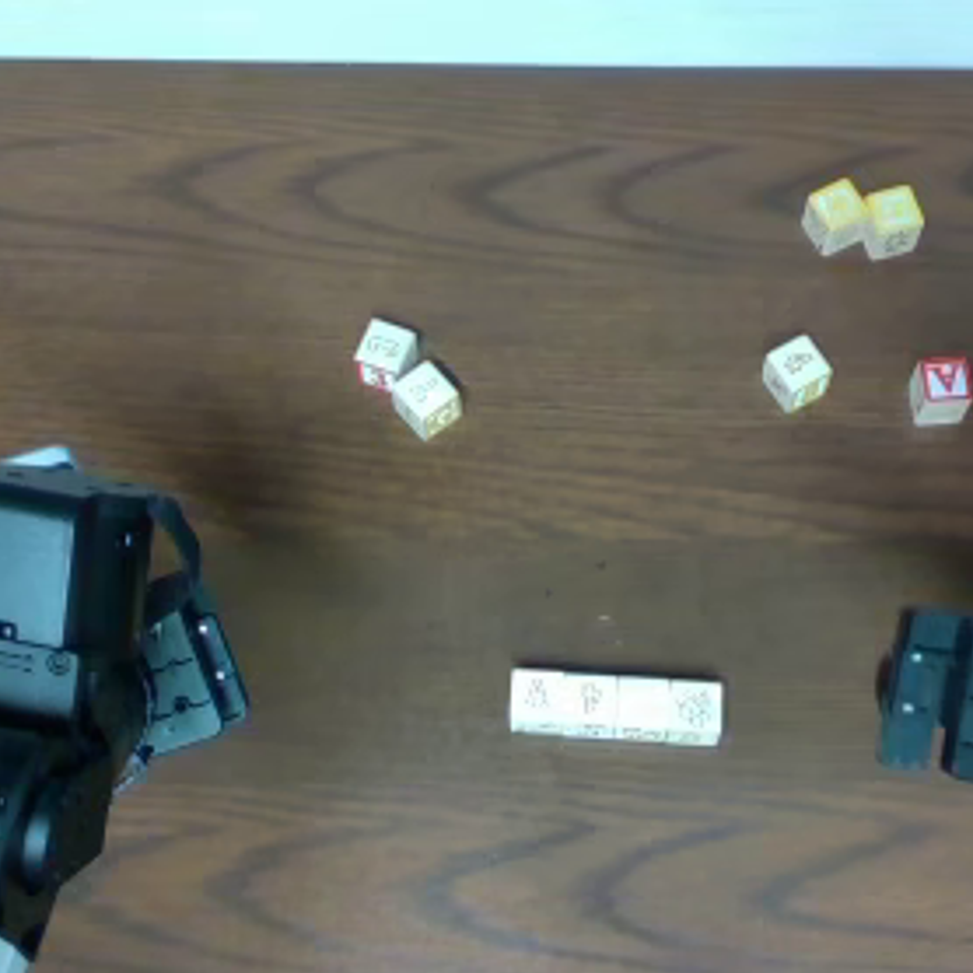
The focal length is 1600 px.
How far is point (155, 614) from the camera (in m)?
0.639
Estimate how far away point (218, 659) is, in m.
0.666
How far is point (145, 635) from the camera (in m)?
0.641
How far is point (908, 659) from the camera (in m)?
0.647
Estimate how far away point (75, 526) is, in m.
0.511
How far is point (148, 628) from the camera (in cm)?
64.0
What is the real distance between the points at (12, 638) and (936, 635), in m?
0.357
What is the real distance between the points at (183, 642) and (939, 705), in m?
0.307
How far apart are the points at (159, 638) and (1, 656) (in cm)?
12.9
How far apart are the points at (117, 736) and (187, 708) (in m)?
0.086
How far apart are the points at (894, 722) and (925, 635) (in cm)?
3.8
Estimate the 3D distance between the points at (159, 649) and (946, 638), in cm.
31.8
